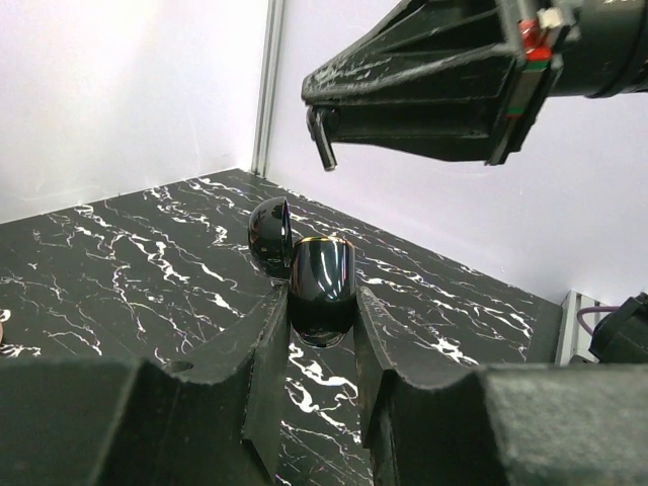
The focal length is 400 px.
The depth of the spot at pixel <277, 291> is 138 millimetres.
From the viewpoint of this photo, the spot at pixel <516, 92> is 151 millimetres away.
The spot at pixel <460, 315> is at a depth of 581 millimetres.
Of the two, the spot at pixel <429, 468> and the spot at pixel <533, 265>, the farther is the spot at pixel <533, 265>.
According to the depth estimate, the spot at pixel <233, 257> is 604 millimetres from the camera.
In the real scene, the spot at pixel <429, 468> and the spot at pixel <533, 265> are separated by 763 millimetres, point to point.
